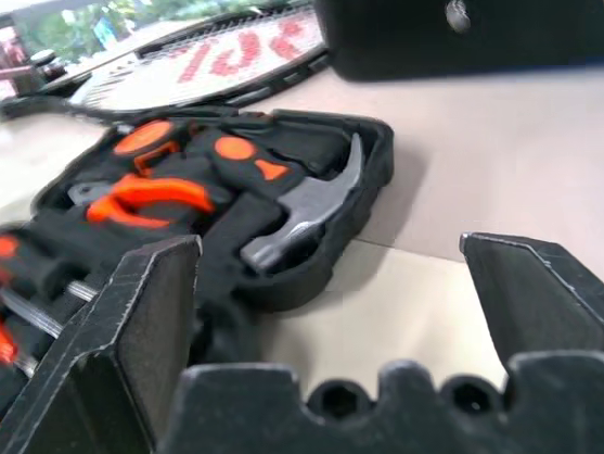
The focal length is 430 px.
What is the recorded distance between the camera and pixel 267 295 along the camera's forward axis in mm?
187

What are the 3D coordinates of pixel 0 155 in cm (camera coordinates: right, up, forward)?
(-32.4, 7.7, 45.7)

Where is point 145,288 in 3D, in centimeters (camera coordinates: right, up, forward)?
(-2.6, -1.0, 7.1)

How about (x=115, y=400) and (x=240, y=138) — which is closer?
(x=115, y=400)

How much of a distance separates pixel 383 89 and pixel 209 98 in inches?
6.41

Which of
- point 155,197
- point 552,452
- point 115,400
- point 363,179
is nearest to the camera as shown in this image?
point 552,452

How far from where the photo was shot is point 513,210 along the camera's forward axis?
0.209 m

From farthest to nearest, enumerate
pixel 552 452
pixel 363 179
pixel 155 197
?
pixel 155 197 > pixel 363 179 > pixel 552 452

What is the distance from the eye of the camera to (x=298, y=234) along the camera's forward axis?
0.672ft

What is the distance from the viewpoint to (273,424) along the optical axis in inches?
1.71

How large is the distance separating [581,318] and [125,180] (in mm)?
269

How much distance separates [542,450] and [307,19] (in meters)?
0.524

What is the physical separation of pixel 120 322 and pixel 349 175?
0.175 m

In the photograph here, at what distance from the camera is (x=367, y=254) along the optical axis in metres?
0.211

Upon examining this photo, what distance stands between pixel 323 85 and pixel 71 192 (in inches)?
8.78

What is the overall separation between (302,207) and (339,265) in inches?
1.39

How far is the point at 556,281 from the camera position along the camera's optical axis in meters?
0.069

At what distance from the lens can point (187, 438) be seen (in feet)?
0.139

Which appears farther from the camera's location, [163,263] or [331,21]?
[331,21]

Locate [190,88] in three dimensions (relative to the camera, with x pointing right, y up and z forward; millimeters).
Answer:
(-112, 140, 433)

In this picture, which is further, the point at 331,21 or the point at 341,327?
the point at 331,21

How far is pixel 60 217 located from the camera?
27.4cm

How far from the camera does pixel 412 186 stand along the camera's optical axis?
0.242m
